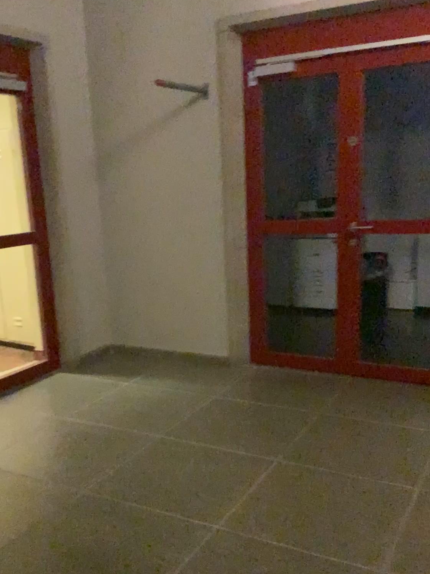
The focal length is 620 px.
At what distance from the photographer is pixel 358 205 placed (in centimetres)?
435

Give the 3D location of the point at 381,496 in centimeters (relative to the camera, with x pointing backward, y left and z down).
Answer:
(-274, -74, 94)

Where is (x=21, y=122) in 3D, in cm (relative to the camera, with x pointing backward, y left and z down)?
(-456, 143, -122)

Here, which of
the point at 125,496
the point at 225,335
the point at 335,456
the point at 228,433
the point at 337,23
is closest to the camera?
the point at 125,496

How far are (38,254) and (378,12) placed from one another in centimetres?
292

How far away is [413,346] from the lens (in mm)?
4811

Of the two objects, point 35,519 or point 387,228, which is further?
point 387,228

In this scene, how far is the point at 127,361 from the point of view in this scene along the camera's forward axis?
489 centimetres

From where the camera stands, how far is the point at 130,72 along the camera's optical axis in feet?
15.6

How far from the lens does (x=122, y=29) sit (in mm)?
4724

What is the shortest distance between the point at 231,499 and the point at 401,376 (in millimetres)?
1942

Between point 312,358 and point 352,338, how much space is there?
1.19ft

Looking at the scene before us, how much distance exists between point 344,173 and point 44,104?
7.49ft

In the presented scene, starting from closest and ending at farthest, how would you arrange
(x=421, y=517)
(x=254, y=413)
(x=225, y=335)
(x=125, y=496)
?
(x=421, y=517)
(x=125, y=496)
(x=254, y=413)
(x=225, y=335)

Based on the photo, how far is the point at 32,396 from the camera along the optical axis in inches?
165

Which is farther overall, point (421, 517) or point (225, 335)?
point (225, 335)

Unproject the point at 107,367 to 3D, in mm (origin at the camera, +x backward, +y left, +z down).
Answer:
(-4766, 838, 625)

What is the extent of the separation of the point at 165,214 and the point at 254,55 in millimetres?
1327

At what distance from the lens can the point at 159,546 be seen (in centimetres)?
243

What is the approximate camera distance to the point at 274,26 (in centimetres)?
419

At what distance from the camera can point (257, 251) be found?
15.4 ft

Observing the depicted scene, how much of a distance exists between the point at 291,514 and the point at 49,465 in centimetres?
131

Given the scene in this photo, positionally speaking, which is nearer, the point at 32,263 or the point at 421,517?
the point at 421,517
